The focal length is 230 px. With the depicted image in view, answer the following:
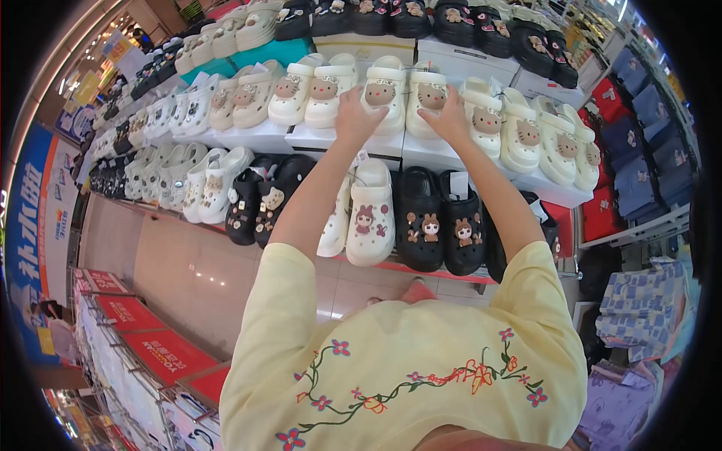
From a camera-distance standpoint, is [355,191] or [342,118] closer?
[342,118]

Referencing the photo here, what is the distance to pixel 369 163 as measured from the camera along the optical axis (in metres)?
0.556

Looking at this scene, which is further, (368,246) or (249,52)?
(249,52)

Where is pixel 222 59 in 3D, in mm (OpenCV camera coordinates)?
(-464, -584, 567)

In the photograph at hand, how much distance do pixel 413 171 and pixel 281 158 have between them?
1.157ft

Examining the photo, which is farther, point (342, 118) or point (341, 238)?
point (341, 238)

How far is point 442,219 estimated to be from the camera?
1.496 feet

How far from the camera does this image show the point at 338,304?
4.367 feet

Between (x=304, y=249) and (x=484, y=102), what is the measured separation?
0.459m

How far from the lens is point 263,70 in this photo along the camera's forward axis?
515mm

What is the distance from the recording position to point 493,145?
403 millimetres

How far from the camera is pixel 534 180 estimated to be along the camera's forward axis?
42.7 cm

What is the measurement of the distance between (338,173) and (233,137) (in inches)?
18.52

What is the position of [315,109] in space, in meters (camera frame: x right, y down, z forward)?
(-0.087, -0.262, 0.479)

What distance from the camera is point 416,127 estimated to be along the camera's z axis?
47.3 cm

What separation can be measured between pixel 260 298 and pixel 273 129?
1.652ft

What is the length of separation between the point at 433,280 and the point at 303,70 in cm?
124.4

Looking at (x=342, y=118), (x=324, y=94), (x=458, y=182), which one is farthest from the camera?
(x=458, y=182)

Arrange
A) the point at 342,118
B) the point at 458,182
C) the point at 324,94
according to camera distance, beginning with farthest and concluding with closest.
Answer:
the point at 458,182
the point at 324,94
the point at 342,118

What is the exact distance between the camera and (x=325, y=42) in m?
0.521

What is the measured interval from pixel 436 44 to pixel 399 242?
20.57 inches

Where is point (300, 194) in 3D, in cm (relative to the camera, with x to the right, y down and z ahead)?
(-7.3, -4.0, 30.9)

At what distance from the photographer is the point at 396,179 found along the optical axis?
60.7 centimetres
